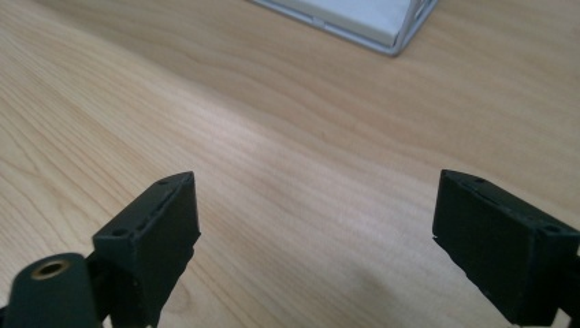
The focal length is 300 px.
Q: Could you estimate how far the rack @ <382, 26> is from the camera?
A: 18.1 centimeters
Q: Is pixel <111, 144> or pixel <274, 268> the nearer one?
A: pixel <274, 268>
Q: Is pixel <576, 111> set back farther from the camera than pixel <567, 202>? Return a boolean.
A: true
Q: Pixel <252, 295> or pixel <431, 179>, farther from camera?
A: pixel <431, 179>
